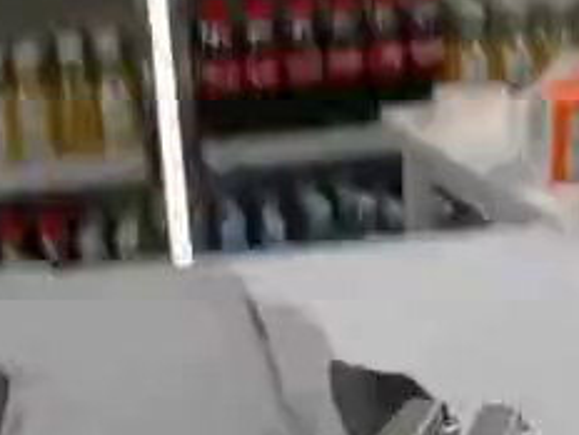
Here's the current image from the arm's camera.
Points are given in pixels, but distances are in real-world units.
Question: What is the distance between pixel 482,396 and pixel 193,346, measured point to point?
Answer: That's roughly 16 cm.

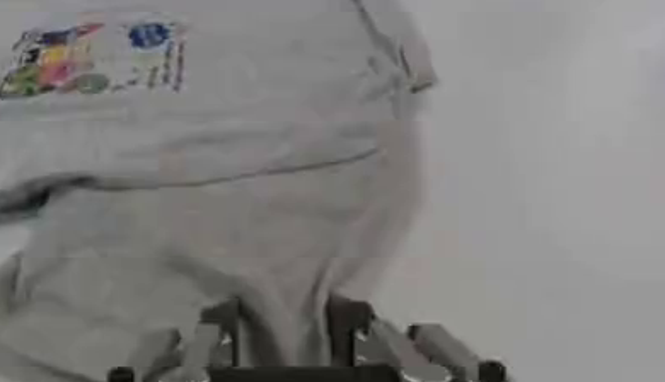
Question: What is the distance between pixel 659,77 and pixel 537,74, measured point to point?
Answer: That's roughly 8 cm.

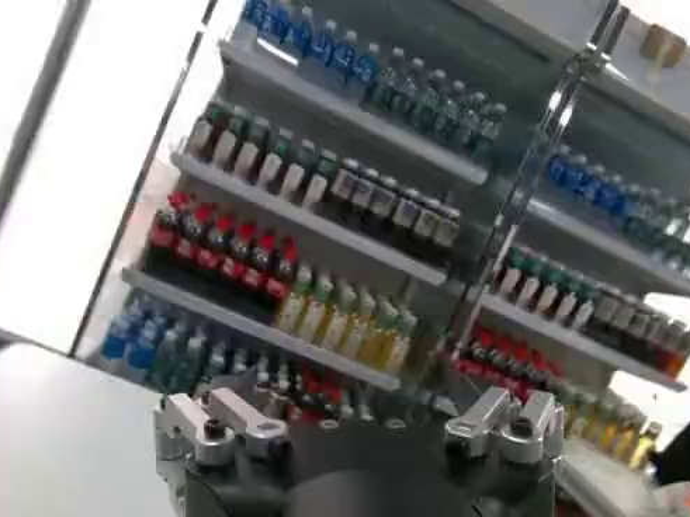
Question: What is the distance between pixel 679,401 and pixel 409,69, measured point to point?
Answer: That's roughly 161 cm.

